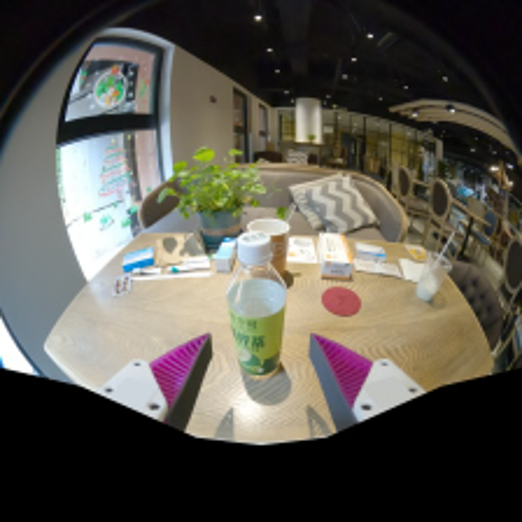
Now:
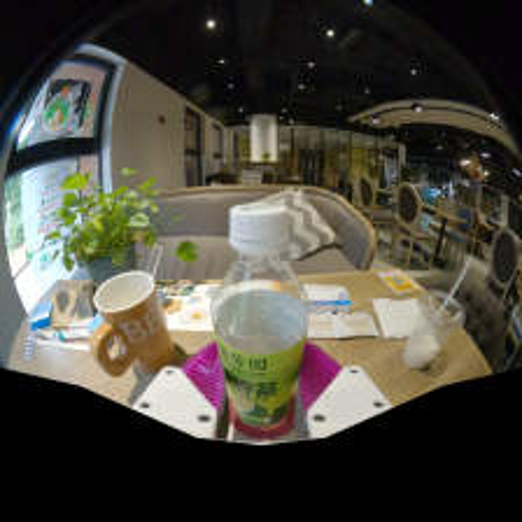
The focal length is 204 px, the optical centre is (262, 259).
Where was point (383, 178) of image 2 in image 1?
[421, 169]
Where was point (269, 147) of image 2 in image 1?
[313, 130]
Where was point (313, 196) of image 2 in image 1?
[358, 182]
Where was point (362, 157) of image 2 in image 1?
[402, 147]
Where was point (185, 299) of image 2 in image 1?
hidden
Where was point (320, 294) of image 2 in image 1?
[367, 248]
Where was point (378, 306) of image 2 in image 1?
[403, 262]
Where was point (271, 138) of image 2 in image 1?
[316, 121]
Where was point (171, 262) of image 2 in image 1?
hidden
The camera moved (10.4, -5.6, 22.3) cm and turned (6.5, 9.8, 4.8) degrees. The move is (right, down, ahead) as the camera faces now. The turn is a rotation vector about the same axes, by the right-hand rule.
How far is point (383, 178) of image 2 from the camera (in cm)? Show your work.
Match in image 1: (421, 169)
Lens distortion: too large to triangulate
Depth ≈ 526.9 cm
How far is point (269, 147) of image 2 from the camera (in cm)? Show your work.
Match in image 1: (313, 130)
Lens distortion: too large to triangulate
Depth ≈ 435.3 cm
